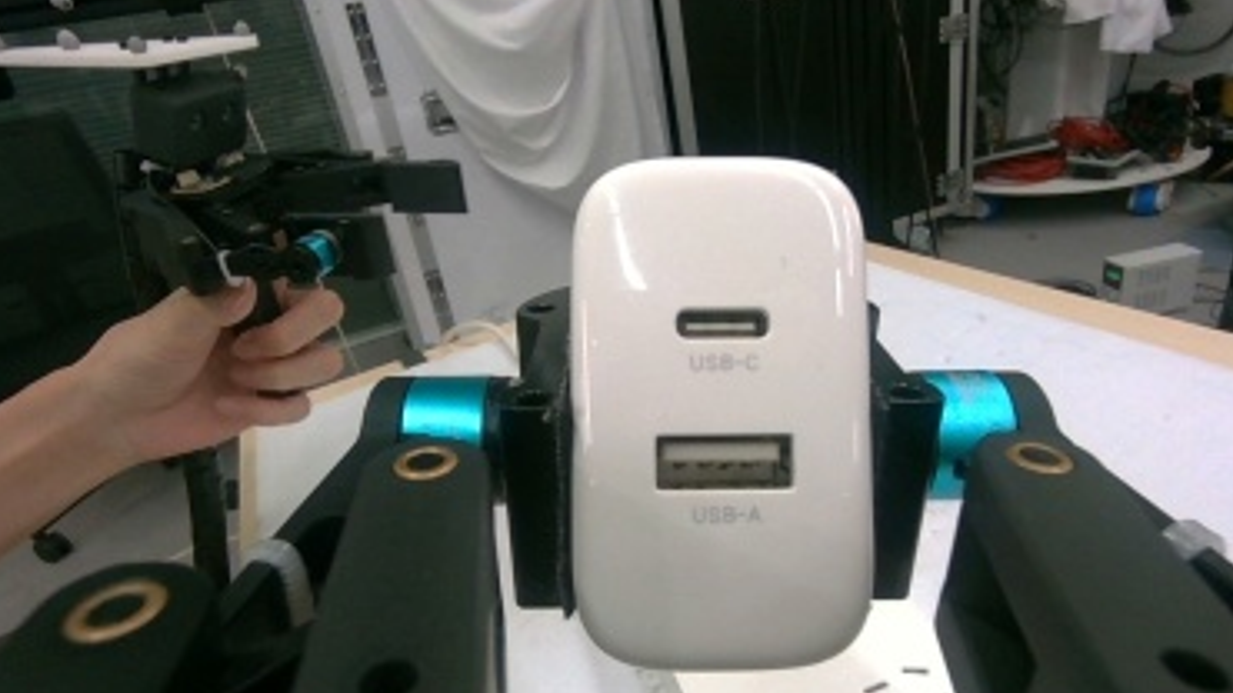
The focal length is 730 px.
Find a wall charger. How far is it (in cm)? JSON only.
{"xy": [718, 298], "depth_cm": 8.5}
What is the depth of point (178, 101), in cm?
29.1
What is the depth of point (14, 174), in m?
1.643
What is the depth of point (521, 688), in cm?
28.3
